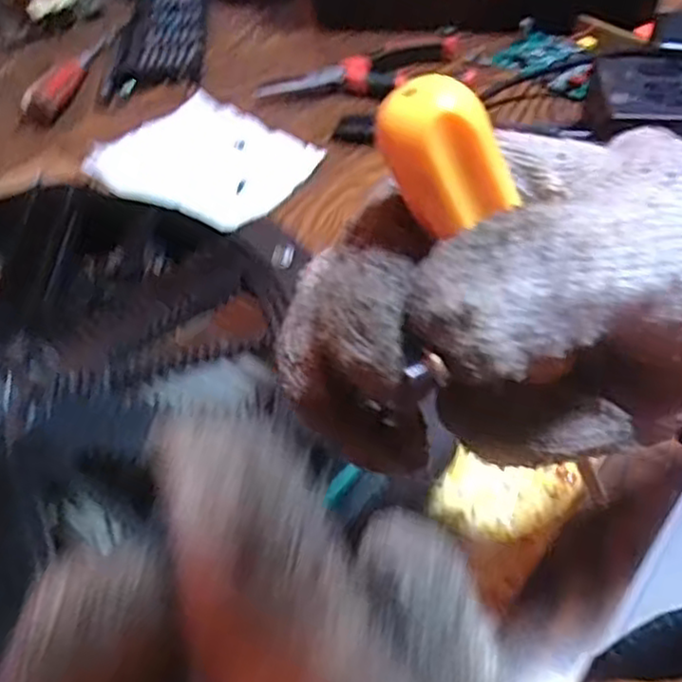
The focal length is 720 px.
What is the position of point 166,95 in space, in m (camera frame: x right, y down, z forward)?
(-0.125, -0.176, 0.514)

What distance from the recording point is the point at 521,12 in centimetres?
58.8

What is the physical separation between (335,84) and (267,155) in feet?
0.279

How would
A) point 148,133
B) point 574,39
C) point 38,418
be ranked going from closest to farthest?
point 38,418 < point 148,133 < point 574,39

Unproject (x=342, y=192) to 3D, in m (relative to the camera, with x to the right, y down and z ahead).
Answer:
(0.001, -0.092, 0.446)

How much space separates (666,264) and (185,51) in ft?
1.592

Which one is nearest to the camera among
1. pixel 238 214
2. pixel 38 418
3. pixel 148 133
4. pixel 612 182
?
pixel 612 182

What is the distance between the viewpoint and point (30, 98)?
19.43 inches

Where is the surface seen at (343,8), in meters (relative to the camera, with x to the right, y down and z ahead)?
(0.002, -0.304, 0.653)

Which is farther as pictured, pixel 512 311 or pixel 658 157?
pixel 658 157

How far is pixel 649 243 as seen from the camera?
0.144 meters

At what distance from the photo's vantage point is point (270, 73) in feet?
1.737

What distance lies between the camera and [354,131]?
0.485 meters

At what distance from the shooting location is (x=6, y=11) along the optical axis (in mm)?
581

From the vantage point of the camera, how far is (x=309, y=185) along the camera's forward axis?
455 mm

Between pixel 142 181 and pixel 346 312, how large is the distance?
0.362 metres

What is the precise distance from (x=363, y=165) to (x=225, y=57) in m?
0.169

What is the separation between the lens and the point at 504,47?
0.546m

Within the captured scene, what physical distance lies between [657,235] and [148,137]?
410 mm

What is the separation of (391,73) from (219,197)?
0.545ft

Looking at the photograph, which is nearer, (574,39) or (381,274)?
(381,274)

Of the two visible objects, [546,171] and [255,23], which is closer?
[546,171]

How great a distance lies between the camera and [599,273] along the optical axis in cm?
13.6
